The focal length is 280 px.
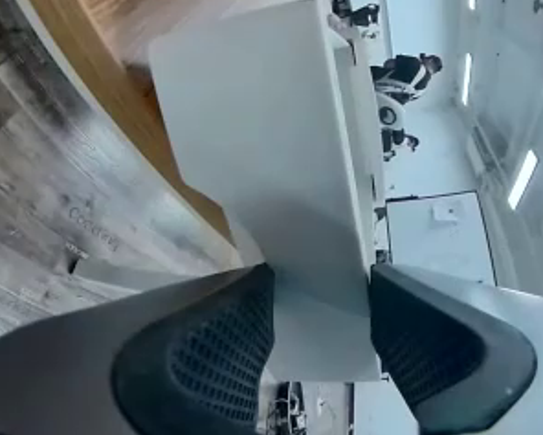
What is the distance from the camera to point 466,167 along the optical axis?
4.501 metres

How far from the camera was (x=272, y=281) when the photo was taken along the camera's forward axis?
107mm

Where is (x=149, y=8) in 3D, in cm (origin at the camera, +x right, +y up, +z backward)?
(-5.5, 8.2, -9.1)

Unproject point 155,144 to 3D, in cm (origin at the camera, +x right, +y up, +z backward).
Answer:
(-5.1, 2.9, -11.5)

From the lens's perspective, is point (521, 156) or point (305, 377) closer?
point (305, 377)

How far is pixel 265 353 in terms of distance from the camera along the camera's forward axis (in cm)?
10.5

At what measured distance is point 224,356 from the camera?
0.081 m

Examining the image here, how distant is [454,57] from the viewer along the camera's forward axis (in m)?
4.565

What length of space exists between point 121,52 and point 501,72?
6.045 m

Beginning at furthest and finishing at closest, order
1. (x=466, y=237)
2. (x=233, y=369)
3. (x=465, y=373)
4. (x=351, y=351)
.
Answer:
(x=466, y=237), (x=351, y=351), (x=233, y=369), (x=465, y=373)

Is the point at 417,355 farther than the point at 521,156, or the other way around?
the point at 521,156

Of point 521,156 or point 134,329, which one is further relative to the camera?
point 521,156

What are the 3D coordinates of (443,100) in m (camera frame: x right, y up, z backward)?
(3.677, 2.371, -4.838)

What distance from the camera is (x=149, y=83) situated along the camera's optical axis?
99 millimetres

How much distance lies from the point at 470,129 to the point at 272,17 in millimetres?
6260

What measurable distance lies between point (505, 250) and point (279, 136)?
5651mm

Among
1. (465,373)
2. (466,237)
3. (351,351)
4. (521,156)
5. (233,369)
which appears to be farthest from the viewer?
(521,156)

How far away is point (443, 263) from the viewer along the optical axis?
7.247 ft

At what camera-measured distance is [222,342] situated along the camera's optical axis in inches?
3.13

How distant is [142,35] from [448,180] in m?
5.607

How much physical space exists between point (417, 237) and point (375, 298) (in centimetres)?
259.3

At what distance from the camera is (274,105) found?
7.7 cm

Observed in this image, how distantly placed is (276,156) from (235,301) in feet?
0.148
